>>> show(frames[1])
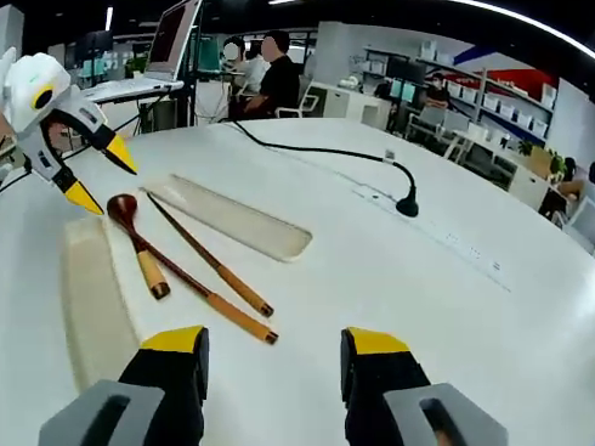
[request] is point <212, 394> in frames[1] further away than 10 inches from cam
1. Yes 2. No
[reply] 2
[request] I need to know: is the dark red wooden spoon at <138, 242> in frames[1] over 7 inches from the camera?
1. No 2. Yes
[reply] 2
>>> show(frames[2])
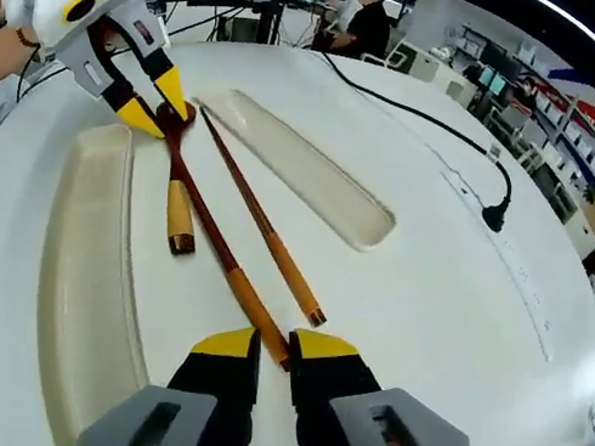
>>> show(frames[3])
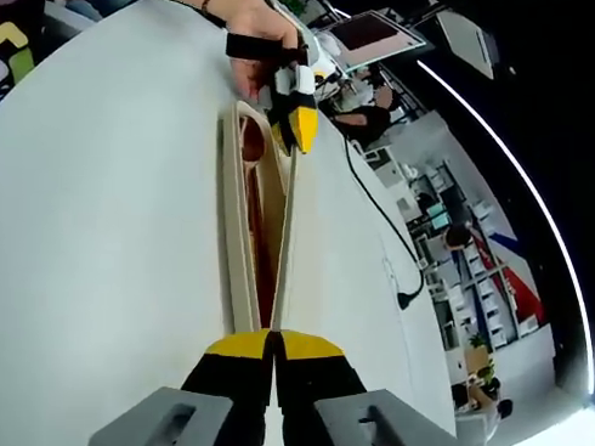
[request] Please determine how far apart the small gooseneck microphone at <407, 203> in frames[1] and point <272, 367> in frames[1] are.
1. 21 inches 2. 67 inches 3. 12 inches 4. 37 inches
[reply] 3
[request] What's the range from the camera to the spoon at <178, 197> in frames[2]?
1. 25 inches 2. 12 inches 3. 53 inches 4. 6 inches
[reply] 4
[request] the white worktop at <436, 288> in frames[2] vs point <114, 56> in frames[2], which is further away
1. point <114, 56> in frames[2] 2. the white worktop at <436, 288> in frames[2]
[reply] 1
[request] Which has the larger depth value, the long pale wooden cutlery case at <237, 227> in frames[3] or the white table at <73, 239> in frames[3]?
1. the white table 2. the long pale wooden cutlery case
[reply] 2
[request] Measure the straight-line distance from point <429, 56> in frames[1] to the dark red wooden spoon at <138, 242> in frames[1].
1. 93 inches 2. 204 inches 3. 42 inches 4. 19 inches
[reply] 2
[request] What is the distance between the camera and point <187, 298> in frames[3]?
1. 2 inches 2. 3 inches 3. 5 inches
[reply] 3
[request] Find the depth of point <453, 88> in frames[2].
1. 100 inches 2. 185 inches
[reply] 1
